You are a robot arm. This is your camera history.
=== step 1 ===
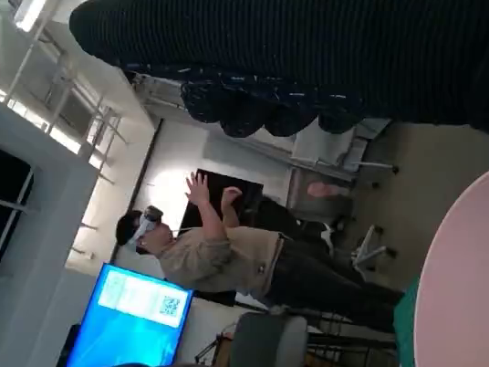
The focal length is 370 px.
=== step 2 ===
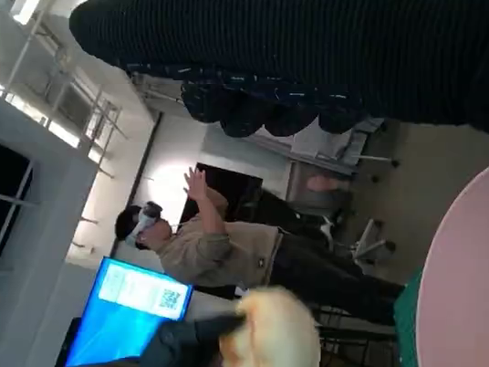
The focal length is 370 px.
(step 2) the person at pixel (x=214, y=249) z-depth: 1.34 metres
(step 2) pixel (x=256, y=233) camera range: 1.47 metres
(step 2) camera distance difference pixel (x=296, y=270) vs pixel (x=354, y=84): 1.36 metres
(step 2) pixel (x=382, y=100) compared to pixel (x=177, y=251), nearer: Pixel (x=382, y=100)
